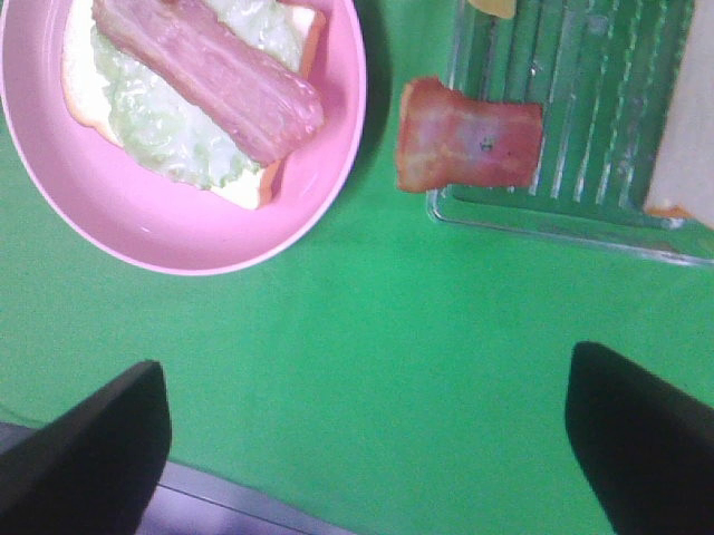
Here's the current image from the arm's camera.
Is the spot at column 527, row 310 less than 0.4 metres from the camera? Yes.
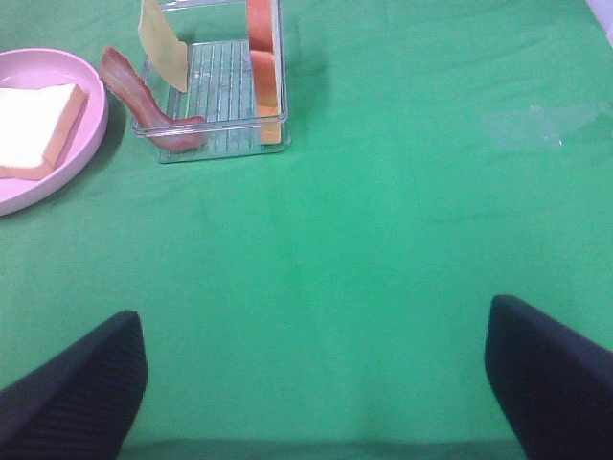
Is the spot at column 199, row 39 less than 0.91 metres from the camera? Yes.
